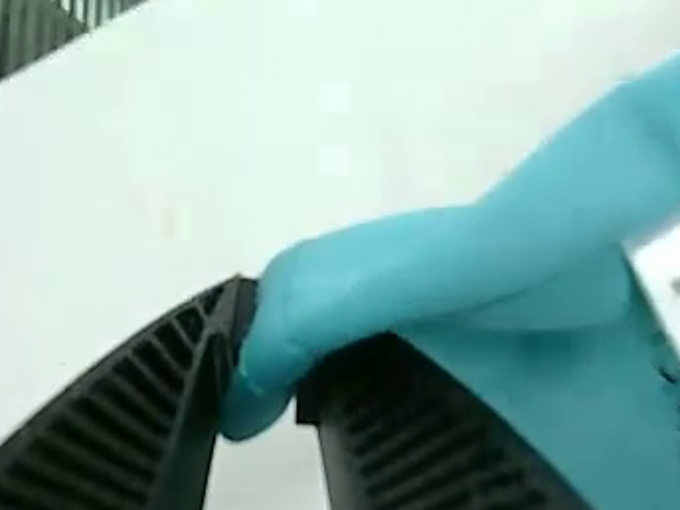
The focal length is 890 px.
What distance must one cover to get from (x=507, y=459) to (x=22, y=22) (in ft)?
3.788

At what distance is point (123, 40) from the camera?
51.5cm

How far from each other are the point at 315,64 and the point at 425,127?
0.259 ft

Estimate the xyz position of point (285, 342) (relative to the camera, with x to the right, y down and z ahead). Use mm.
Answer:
(-7, 11, 118)

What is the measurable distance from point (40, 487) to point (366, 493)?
3.3 cm

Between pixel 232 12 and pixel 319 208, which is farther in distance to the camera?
pixel 232 12

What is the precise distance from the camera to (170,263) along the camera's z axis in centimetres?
42.3

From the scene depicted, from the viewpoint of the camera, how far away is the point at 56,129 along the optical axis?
510 mm

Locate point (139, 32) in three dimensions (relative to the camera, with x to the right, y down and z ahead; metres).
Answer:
(-0.118, -0.130, 0.512)

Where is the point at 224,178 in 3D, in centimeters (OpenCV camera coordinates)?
(-5.6, -3.7, 43.0)

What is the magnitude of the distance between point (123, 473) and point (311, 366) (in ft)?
0.108

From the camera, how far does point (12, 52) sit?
42.96 inches

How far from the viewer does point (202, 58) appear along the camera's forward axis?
476 mm

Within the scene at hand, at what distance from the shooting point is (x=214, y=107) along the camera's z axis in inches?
17.89

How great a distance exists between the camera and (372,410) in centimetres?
10.8

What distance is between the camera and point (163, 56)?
491 mm

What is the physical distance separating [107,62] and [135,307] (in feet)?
0.560

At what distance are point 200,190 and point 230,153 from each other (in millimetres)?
23

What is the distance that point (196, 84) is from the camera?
46.8cm
